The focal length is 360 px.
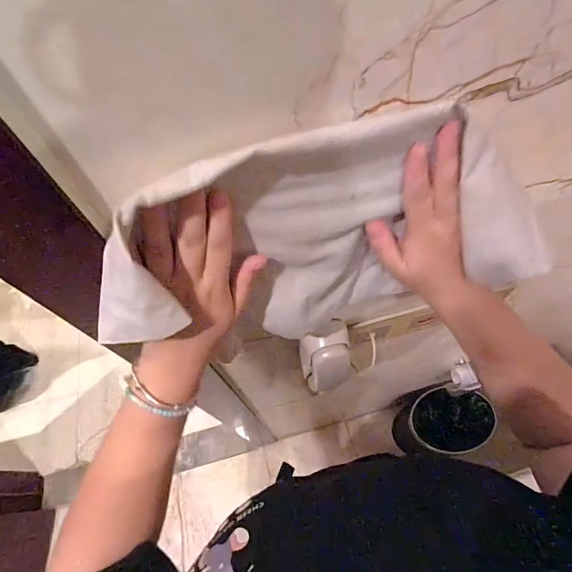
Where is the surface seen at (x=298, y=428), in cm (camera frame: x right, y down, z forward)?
(4.6, 55.1, 140.5)

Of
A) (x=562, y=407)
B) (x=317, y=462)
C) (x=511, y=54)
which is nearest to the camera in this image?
(x=511, y=54)

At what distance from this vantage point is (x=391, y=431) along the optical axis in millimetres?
1359

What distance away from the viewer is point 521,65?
0.673ft

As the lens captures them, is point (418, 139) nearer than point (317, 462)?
Yes

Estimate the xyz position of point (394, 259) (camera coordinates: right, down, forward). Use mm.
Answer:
(87, -22, 292)

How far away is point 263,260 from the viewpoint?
0.273 m

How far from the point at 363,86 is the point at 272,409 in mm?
1352

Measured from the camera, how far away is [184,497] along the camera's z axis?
1348mm

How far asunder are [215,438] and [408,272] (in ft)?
4.469

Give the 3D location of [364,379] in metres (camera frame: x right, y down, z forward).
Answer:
(0.309, 0.370, 1.443)

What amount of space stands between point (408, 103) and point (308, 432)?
4.522 feet

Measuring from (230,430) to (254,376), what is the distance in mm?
250

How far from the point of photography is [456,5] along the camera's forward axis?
0.165m

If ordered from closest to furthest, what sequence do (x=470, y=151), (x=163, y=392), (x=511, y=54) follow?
(x=511, y=54)
(x=470, y=151)
(x=163, y=392)

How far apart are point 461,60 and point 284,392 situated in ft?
4.481

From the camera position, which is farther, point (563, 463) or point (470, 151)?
point (563, 463)

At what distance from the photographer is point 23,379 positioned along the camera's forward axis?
160.9 cm

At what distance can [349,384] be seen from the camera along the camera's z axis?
4.741 ft

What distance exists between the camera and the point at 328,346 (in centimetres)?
45.7

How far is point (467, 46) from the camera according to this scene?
185mm

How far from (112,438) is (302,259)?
0.210 metres

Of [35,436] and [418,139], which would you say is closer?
[418,139]
